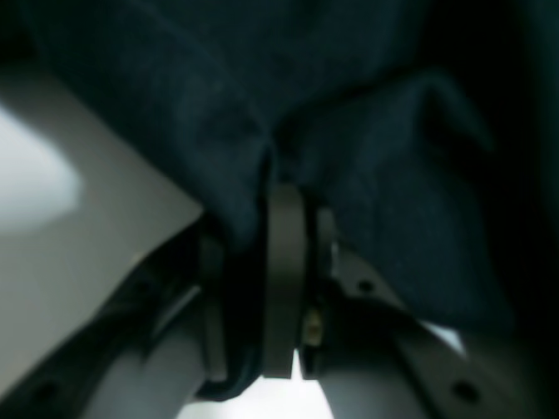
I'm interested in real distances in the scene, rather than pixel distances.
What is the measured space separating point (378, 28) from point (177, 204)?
8.5cm

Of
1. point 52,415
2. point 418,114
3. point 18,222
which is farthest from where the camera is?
point 418,114

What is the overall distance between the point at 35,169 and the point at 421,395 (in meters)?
0.102

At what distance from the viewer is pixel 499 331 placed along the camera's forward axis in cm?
15.5

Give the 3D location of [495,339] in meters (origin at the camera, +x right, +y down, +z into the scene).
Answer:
(0.075, 0.045, 0.156)

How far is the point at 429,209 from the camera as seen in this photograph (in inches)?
5.83

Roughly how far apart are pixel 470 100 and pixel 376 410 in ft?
0.386

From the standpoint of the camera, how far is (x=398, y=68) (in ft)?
0.500

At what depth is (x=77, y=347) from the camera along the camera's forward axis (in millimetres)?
66

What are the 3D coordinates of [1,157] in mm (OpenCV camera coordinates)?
(-69, -13, 110)

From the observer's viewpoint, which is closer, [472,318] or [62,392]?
[62,392]

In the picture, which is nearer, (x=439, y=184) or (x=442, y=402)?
(x=442, y=402)

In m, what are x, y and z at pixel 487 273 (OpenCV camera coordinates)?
(0.069, 0.022, 0.153)

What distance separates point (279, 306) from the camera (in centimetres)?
9.6

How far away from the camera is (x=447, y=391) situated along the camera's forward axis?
0.061m

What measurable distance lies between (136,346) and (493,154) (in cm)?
13.2

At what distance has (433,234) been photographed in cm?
14.7

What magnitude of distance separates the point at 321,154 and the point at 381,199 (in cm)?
2.5

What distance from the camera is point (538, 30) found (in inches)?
5.81

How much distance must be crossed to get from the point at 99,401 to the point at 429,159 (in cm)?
12.6

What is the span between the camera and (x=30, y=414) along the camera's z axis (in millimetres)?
54

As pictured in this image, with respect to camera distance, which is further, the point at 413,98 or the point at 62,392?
the point at 413,98

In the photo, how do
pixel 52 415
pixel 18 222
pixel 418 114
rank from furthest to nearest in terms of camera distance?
pixel 418 114 → pixel 18 222 → pixel 52 415
